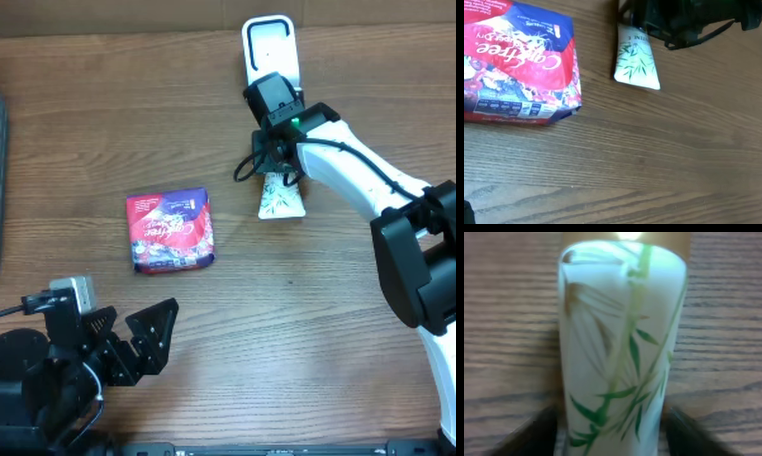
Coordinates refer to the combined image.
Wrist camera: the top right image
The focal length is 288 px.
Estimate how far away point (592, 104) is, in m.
0.375
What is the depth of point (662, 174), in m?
0.403
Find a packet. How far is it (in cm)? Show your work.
Position in the image: (508, 57)
Edges: (506, 122), (512, 2)
Size in pixels = √((512 − 506)² + (122 − 2)²) = 120 px
Physical size ≈ 11.9 cm
Distance from the camera = focal length × physical size / size in pixels = 288 × 11.9 / 120 = 28.6 cm
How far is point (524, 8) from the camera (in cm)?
29.0
